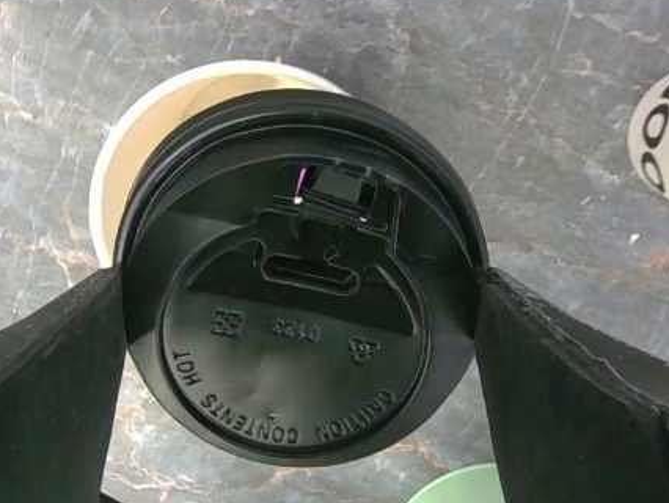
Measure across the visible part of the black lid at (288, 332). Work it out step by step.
Actual span ~ 8.6 cm
Opposite edges: (271, 462), (322, 93)
Span in the image = sqrt((322 - 271)**2 + (462 - 93)**2) = 373 px
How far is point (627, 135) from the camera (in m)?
0.313
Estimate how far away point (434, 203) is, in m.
0.140
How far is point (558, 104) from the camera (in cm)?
30.6
